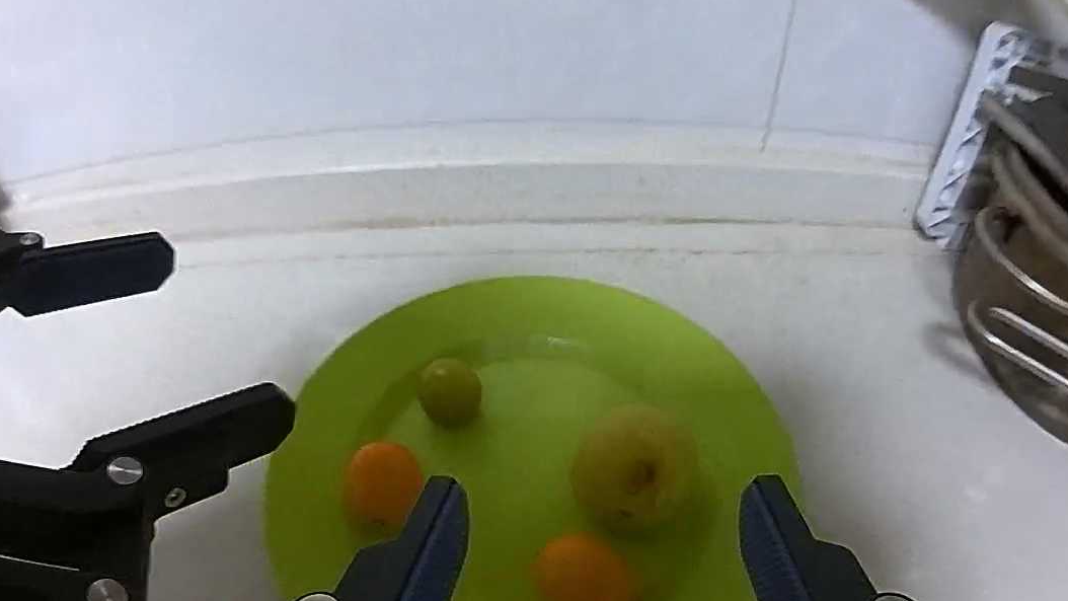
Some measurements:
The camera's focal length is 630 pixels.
Operator: how wide the small green fruit is in cm?
Robot: Around 2.9 cm.
Operator: How far does the camera sit from the lime green plate in cm?
Robot: Around 26.9 cm.
Operator: Let me know the depth of the yellow-green apple. [cm]
Robot: Around 21.3 cm.
